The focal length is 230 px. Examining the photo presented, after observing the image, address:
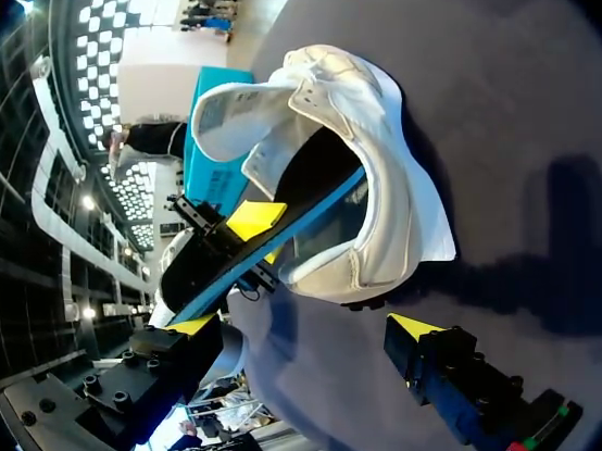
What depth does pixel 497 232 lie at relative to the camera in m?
0.117

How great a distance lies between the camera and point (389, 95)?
166mm

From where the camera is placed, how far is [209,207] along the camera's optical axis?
8.32 inches

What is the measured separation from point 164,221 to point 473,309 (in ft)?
25.382

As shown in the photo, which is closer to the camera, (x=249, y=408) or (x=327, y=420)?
(x=327, y=420)

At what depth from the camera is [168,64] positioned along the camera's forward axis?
131.70 inches

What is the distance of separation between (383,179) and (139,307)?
8.064 m

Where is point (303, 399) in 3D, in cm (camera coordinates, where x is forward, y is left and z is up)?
(36.0, -0.4, -34.6)

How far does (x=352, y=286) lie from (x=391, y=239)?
3.3 cm

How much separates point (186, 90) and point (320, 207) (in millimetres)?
5596

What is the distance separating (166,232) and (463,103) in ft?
25.467

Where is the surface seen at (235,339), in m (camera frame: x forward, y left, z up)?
(0.342, 0.112, -0.193)

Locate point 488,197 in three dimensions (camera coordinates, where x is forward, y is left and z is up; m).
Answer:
(0.122, -0.133, 0.022)

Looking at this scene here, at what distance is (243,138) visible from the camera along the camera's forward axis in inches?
6.54

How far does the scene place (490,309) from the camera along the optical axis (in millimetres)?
117

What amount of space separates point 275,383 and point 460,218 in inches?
21.89

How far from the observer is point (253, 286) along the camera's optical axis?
0.223 meters

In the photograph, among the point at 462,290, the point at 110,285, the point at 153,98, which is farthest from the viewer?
the point at 110,285

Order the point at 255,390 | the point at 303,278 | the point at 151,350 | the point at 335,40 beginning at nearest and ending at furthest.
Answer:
1. the point at 151,350
2. the point at 303,278
3. the point at 335,40
4. the point at 255,390

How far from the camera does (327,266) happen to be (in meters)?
0.113

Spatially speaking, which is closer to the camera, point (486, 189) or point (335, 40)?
point (486, 189)

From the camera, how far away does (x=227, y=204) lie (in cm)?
61.3

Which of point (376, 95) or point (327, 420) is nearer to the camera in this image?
point (376, 95)
